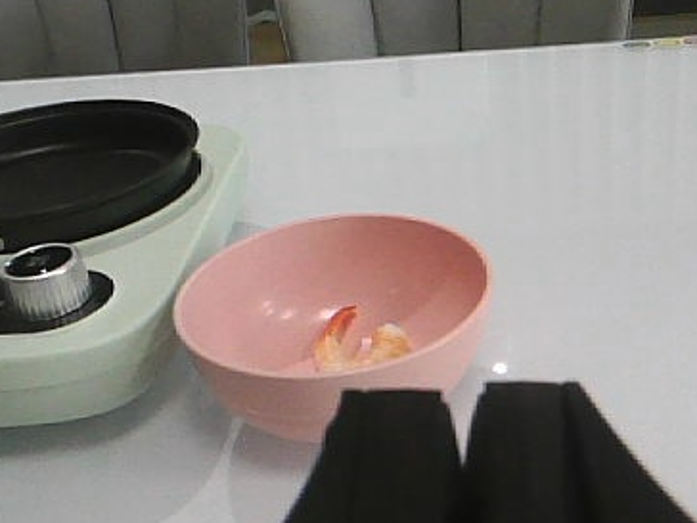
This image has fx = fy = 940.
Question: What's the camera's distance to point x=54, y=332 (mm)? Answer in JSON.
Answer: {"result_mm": 390}

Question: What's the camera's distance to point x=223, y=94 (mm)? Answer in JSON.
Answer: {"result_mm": 829}

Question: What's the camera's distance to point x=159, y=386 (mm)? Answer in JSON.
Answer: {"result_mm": 454}

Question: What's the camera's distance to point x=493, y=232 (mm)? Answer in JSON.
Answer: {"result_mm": 552}

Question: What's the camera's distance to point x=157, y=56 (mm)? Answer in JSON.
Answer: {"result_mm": 1782}

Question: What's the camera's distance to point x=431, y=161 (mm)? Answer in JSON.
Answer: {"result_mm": 657}

